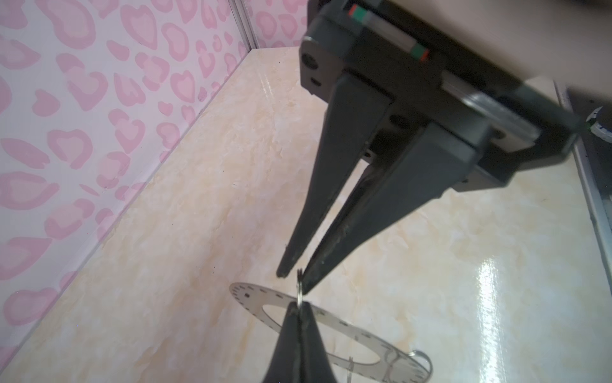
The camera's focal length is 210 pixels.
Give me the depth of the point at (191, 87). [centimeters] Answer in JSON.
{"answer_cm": 56.9}
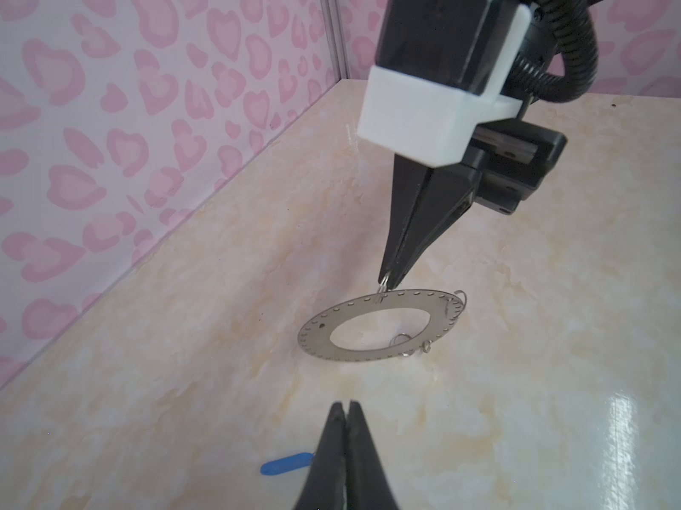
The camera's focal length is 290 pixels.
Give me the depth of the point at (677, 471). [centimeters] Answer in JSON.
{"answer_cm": 20.8}
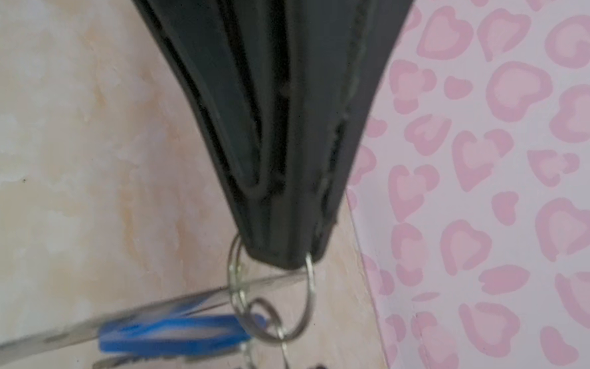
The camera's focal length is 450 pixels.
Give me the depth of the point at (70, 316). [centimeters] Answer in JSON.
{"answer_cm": 28.9}
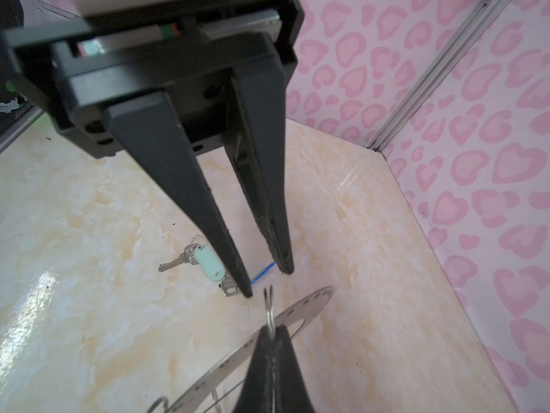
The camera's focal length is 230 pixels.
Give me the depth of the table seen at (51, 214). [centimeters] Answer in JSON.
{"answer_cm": 24.7}
